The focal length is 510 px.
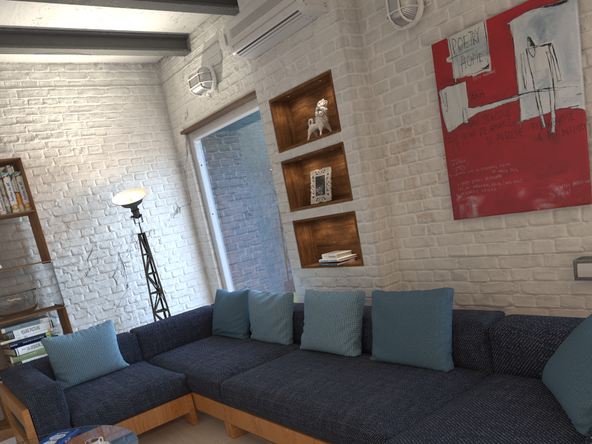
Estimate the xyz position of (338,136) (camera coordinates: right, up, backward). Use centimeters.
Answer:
(27, 54, -343)

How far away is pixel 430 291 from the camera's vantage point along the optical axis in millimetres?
2601

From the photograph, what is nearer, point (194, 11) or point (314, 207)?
point (314, 207)

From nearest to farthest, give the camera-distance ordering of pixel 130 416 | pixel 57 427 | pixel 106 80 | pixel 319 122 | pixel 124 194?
pixel 57 427 → pixel 130 416 → pixel 319 122 → pixel 124 194 → pixel 106 80

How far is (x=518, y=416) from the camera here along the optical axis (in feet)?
6.09

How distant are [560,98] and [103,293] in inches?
163

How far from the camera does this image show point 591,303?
248 cm

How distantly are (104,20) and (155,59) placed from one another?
45.0 inches

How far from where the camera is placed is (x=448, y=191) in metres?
3.04

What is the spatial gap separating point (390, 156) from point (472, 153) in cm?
61

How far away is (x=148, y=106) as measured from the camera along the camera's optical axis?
17.9 feet

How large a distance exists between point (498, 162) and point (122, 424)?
274 cm

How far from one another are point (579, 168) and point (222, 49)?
307cm

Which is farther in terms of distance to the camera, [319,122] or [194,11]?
[194,11]

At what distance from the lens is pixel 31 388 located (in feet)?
9.50

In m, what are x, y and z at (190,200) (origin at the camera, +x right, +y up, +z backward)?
(-1.12, 0.22, -5.55)

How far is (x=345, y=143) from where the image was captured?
11.1 ft

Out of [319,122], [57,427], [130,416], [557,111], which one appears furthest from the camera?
[319,122]

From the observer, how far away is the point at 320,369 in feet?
9.33

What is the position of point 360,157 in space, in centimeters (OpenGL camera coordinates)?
(40, 40, -330)

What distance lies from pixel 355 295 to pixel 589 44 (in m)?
1.65

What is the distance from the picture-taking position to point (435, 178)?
3099 millimetres

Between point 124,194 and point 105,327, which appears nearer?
point 105,327
